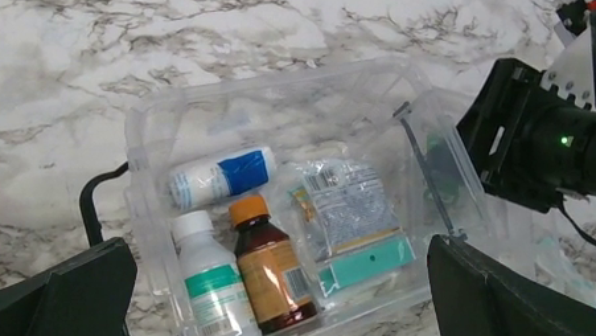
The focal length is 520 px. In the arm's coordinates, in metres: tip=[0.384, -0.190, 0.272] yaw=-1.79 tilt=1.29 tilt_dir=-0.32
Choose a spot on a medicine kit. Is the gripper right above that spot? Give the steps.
Medicine kit: pixel (319, 176)
Spot straight below the gripper: (199, 320)
Offset right in the image ≈ 0.094 m
Offset up in the image ≈ 0.121 m
Image right, in the arm's axes = (cos(yaw), sin(yaw)) = (cos(-1.79), sin(-1.79)) = (-0.217, -0.976)
Image up, in the arm's axes = (-sin(yaw), cos(yaw)) = (0.976, -0.217)
Move = offset right × image right + offset up × image up = 0.094 × (-0.217, -0.976) + 0.121 × (0.976, -0.217) = (0.098, -0.118) m
Target = tip + move = (0.384, -0.190) + (0.098, -0.118) = (0.482, -0.308) m
Length of the move = √(0.098² + (-0.118)²) = 0.153 m
Lined up (within 0.02 m)? 0.153 ≥ 0.02, so no
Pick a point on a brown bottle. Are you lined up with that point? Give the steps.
Brown bottle: pixel (271, 274)
Spot straight below the gripper: (199, 320)
Offset right in the image ≈ 0.057 m
Offset up in the image ≈ 0.042 m
Image right, in the arm's axes = (cos(yaw), sin(yaw)) = (cos(-1.79), sin(-1.79)) = (-0.217, -0.976)
Image up, in the arm's axes = (-sin(yaw), cos(yaw)) = (0.976, -0.217)
Move = offset right × image right + offset up × image up = 0.057 × (-0.217, -0.976) + 0.042 × (0.976, -0.217) = (0.029, -0.065) m
Target = tip + move = (0.384, -0.190) + (0.029, -0.065) = (0.413, -0.255) m
Length of the move = √(0.029² + (-0.065)²) = 0.071 m
Lined up (within 0.02 m)? 0.071 ≥ 0.02, so no
